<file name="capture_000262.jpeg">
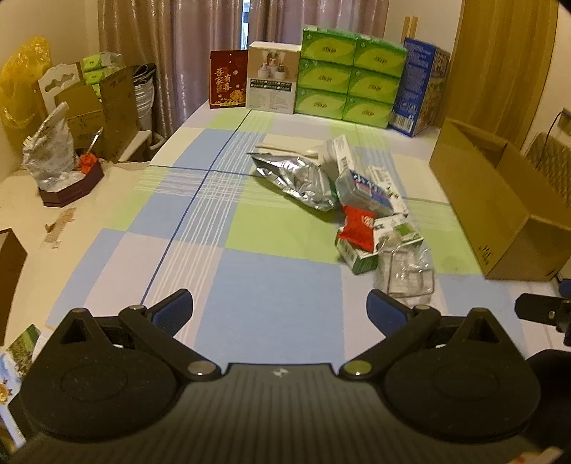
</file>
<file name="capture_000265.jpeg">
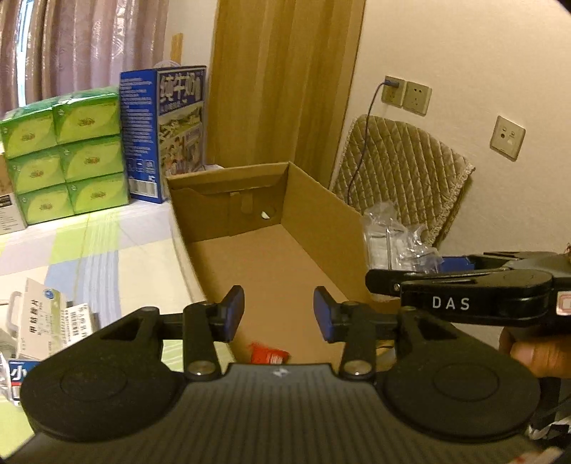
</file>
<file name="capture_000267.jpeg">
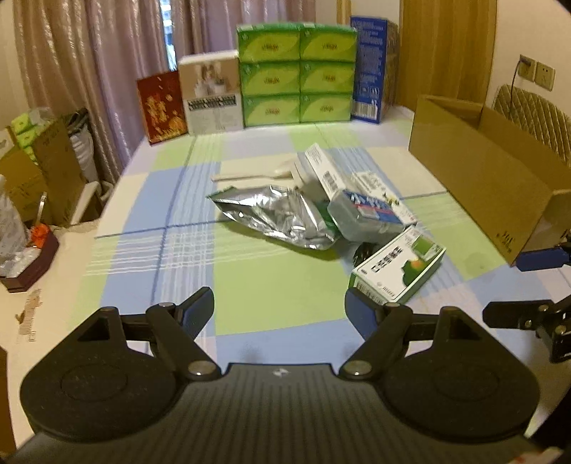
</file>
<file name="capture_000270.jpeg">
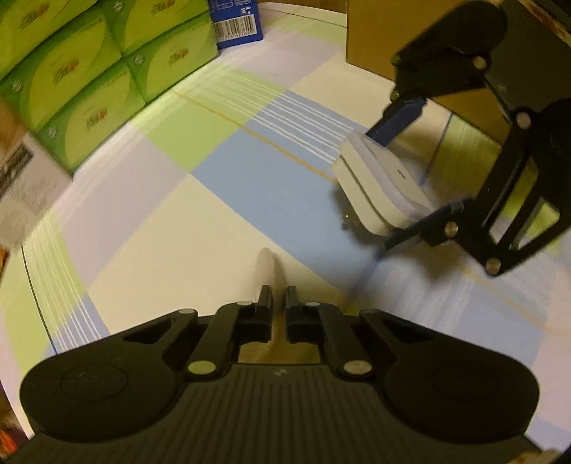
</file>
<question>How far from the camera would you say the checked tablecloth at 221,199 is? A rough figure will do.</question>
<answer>0.21 m</answer>
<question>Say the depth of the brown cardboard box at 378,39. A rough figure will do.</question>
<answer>0.23 m</answer>
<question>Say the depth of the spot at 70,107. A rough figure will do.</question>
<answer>0.20 m</answer>
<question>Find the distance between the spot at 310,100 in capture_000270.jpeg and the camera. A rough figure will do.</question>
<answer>0.26 m</answer>
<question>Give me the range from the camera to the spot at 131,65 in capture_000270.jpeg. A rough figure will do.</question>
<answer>0.23 m</answer>
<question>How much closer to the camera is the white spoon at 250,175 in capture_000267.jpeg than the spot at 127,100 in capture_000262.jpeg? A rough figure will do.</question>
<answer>0.62 m</answer>
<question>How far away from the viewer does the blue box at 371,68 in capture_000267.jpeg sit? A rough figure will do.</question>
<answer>0.53 m</answer>
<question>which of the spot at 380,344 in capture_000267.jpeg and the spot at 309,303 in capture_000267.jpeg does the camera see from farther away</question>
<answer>the spot at 309,303 in capture_000267.jpeg</answer>
